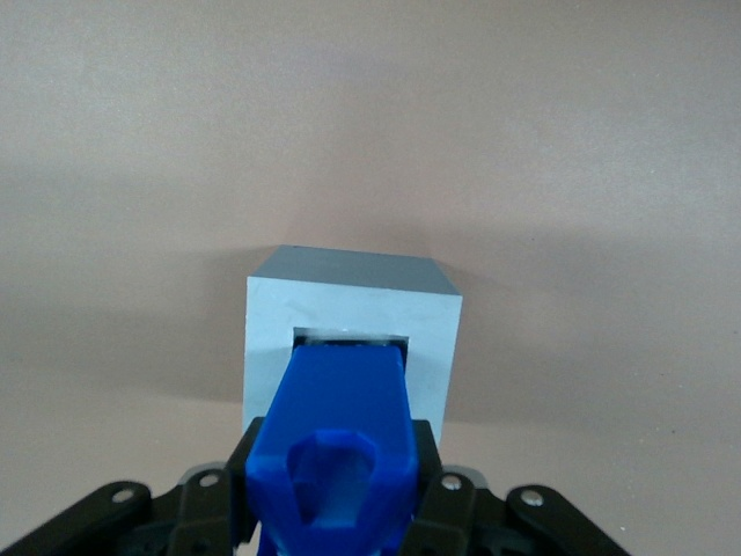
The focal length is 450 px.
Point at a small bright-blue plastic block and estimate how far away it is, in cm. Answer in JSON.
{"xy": [332, 463], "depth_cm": 13.1}
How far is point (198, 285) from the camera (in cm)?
26.2
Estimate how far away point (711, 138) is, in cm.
25.6
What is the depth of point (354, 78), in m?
0.239
